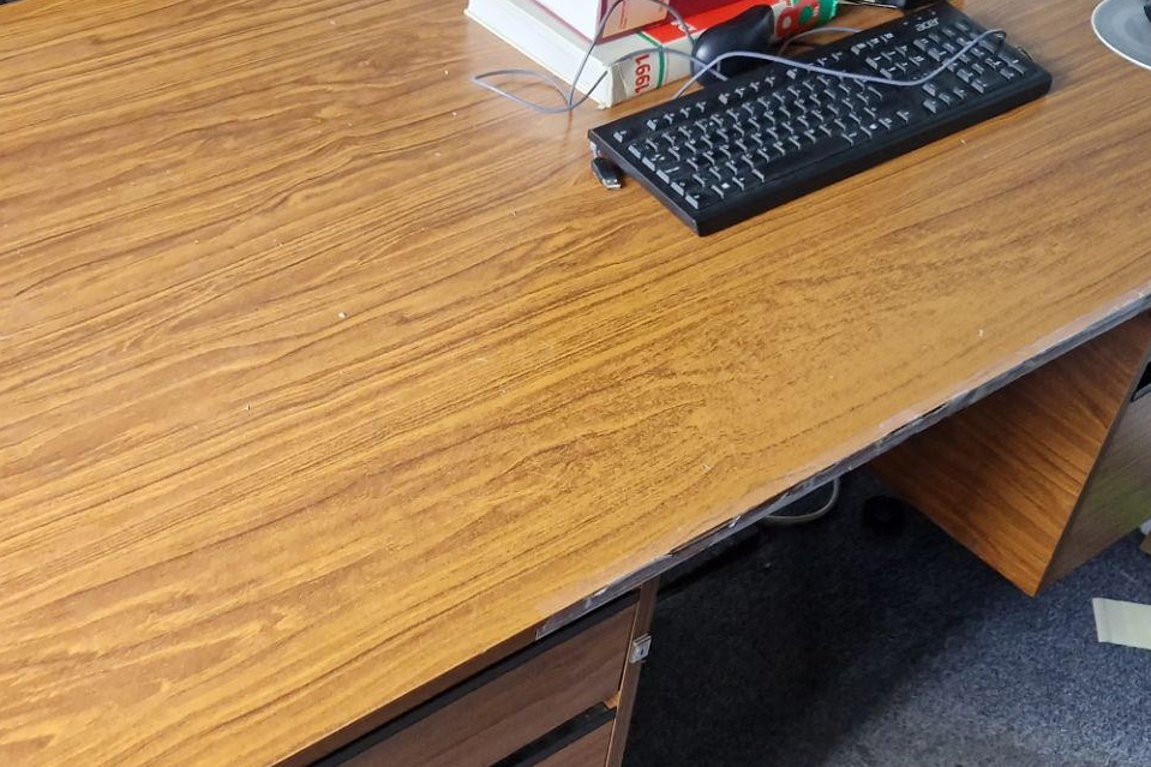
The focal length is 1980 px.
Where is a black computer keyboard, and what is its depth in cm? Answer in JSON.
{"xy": [816, 118], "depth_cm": 173.1}
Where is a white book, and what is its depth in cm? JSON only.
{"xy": [564, 43], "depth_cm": 177.6}
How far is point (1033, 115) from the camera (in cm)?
180.6
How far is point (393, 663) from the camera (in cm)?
130.5
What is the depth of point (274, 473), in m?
1.409
